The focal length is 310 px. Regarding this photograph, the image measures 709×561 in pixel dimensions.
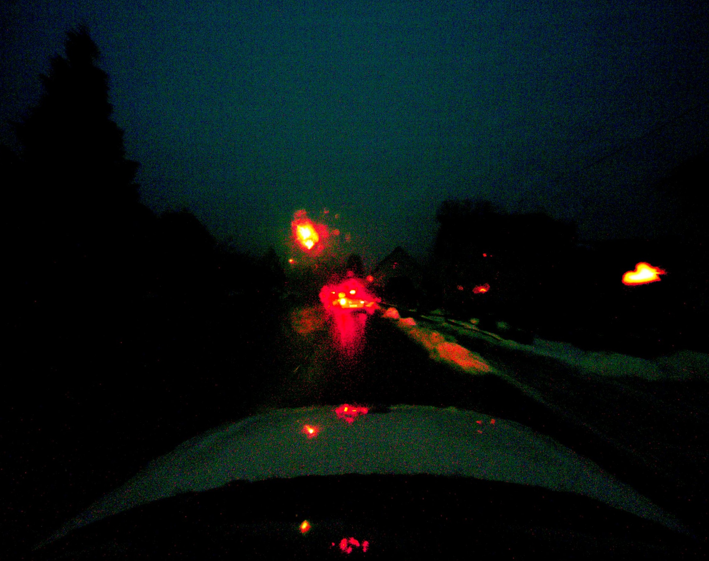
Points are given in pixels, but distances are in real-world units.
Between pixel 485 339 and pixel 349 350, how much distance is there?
415cm

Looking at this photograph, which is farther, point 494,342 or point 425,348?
point 494,342

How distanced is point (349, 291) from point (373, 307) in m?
4.04

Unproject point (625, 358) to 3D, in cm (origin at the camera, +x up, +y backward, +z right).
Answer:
(-137, -532, 484)

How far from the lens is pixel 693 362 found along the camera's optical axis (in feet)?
16.3

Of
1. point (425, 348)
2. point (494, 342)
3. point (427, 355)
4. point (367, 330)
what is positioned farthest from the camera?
point (367, 330)

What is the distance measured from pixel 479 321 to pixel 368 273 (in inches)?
1157

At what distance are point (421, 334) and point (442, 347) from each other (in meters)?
2.29

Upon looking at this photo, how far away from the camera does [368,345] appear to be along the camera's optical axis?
828cm

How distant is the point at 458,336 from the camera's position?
9851 millimetres

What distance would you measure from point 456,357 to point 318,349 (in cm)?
351

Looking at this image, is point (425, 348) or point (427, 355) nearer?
point (427, 355)

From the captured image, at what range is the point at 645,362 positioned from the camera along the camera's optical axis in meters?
5.12

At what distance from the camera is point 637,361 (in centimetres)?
519

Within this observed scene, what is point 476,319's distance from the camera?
11453 mm

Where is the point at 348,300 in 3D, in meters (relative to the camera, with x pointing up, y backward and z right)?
(-1.27, -20.12, -0.38)

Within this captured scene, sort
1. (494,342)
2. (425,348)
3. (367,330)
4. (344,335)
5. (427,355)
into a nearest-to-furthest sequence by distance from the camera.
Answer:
(427,355), (425,348), (494,342), (344,335), (367,330)

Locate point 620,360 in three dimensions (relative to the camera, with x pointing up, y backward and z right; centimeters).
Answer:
(-140, -530, 472)

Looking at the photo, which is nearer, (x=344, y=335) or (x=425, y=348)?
(x=425, y=348)

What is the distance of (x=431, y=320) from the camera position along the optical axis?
14582 mm

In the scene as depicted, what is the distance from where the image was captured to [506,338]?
8463 millimetres

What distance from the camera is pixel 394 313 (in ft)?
55.4

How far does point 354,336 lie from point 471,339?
11.8 feet
